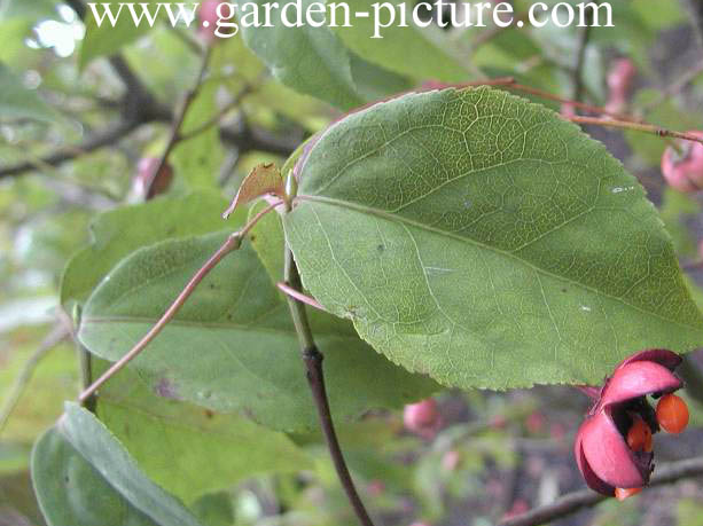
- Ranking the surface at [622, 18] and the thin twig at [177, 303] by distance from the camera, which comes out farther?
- The surface at [622, 18].
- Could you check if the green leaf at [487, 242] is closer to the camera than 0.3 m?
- Yep.
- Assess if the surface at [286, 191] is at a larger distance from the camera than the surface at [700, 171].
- Nope.
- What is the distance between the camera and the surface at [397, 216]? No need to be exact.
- About 0.17 m.
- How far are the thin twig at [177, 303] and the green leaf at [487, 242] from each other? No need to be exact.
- About 0.05 m.
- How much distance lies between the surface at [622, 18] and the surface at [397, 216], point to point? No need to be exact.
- About 0.20 m.
